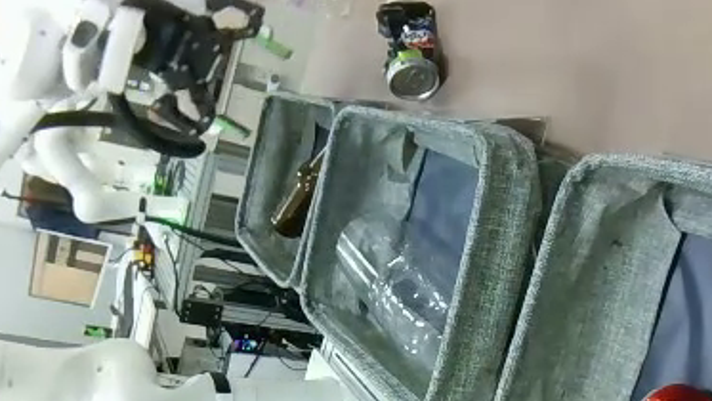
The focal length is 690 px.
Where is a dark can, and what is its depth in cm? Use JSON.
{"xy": [415, 71], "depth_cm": 70.8}
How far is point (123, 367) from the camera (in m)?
0.939
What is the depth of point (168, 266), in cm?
254.2
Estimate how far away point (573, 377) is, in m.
0.461
